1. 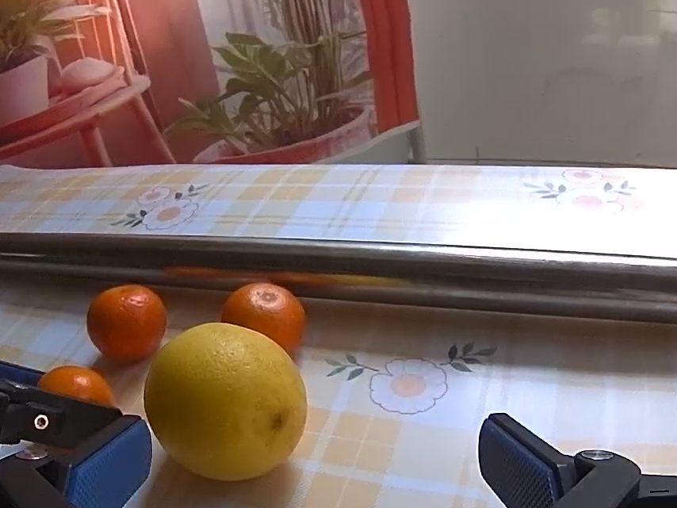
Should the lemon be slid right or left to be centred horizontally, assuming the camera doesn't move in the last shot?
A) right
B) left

A

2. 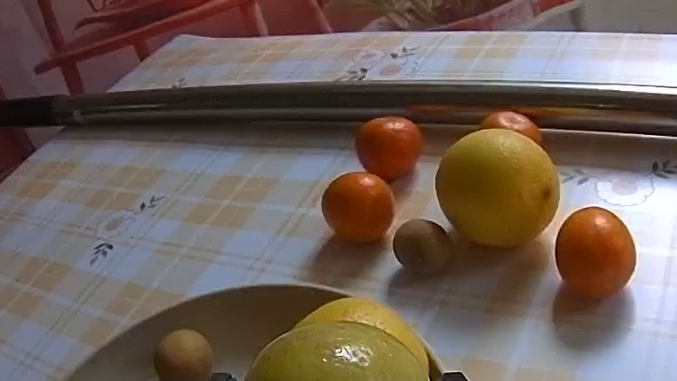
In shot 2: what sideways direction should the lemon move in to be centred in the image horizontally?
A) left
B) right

A

